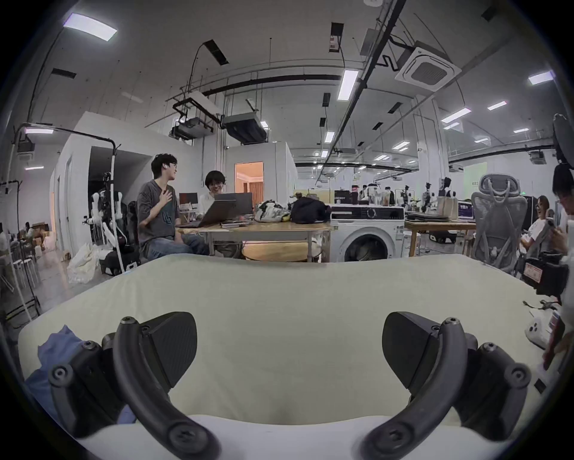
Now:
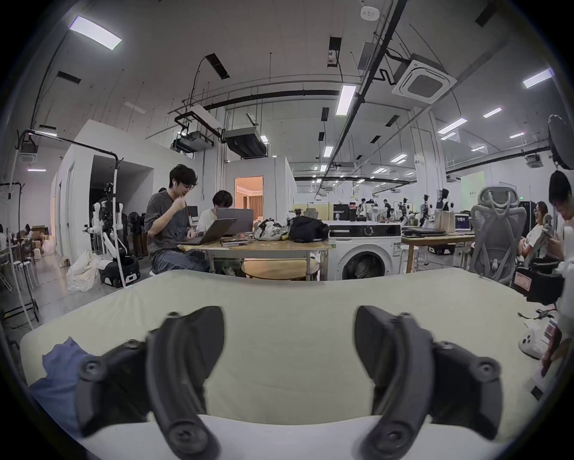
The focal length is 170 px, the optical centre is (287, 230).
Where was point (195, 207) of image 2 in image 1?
[194, 194]
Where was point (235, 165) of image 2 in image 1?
[235, 151]
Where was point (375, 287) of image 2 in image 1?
[379, 270]
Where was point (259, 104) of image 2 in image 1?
[259, 89]
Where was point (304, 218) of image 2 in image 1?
[306, 199]
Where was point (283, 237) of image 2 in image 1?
[284, 219]
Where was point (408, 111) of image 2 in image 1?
[411, 98]
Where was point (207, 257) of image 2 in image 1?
[206, 240]
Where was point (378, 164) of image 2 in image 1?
[380, 151]
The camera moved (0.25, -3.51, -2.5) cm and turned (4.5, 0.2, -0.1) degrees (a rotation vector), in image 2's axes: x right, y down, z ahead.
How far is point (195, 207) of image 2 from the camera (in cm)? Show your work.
Match in image 1: (194, 194)
Lens distortion: too large to triangulate
Estimated depth ≈ 490.6 cm
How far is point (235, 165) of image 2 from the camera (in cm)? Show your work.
Match in image 1: (235, 151)
Lens distortion: too large to triangulate
Estimated depth ≈ 594.8 cm
